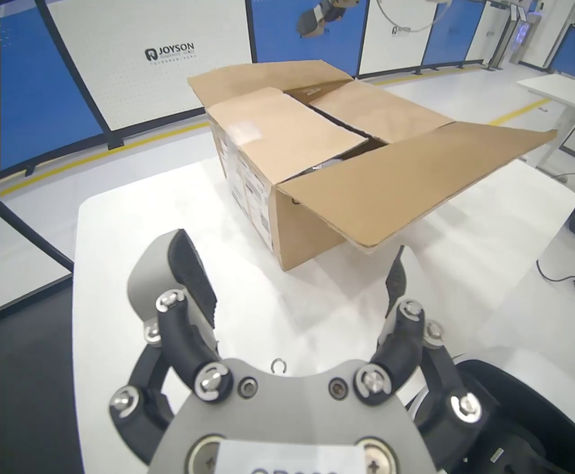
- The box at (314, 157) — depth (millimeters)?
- 223 millimeters
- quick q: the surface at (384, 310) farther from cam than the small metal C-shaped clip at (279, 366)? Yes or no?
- yes
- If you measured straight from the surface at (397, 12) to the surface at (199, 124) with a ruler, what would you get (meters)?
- 3.011 meters
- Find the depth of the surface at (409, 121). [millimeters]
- 285 millimeters
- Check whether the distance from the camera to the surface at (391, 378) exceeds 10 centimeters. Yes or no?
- no
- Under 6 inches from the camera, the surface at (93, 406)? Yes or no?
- no
